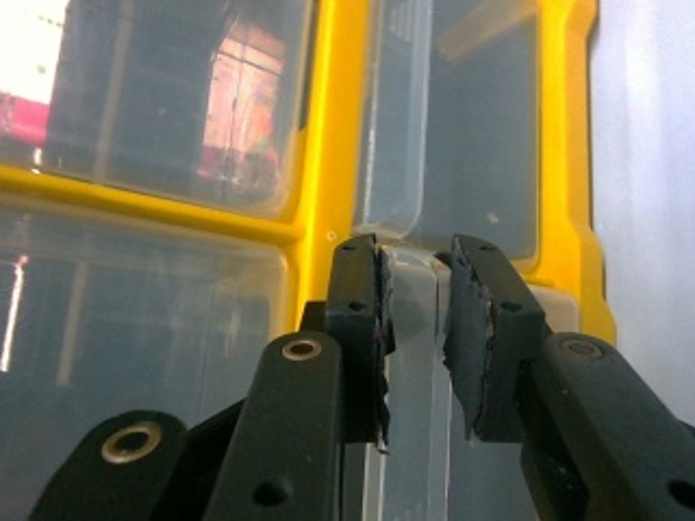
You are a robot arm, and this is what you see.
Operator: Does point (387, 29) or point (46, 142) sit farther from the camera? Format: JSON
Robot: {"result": "point (387, 29)"}
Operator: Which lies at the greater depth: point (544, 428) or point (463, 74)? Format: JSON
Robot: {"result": "point (463, 74)"}
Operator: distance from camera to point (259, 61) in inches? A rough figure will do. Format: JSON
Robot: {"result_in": 5}
